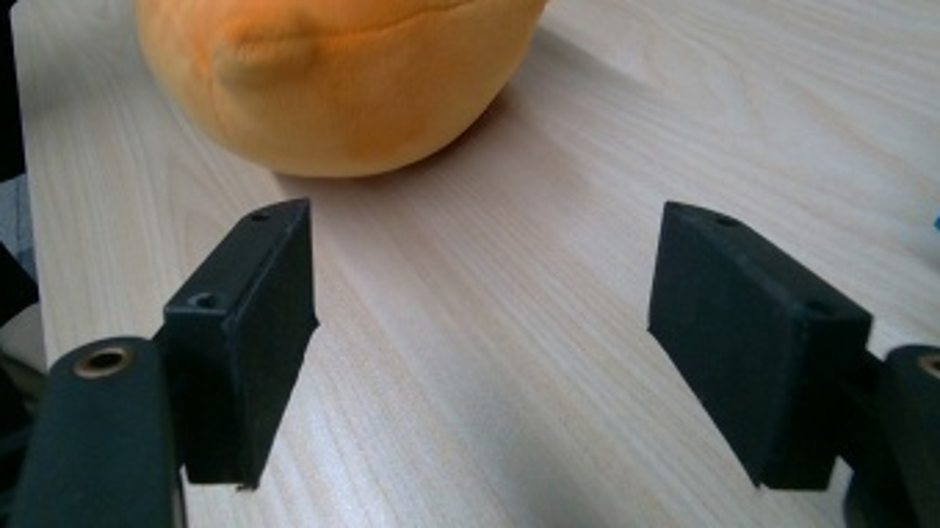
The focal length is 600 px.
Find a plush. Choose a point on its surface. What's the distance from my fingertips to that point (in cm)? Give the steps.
Where the fingertips would meet: pixel (472, 231), depth ≈ 11.2 cm
Plush: pixel (338, 23), depth ≈ 15.2 cm
Ahead = object depth - fingertip depth = 15.2 - 11.2 = 4.0 cm
Right of the fingertips ≈ -3.1 cm
Down from the fingertips ≈ -5.0 cm
Distance = √(ahead² + right² + down²) = √(4.0² + (-3.1)² + (-5.0)²) = 7.1 cm
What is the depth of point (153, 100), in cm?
31.7
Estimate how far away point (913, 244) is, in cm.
14.8
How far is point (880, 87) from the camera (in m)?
0.18
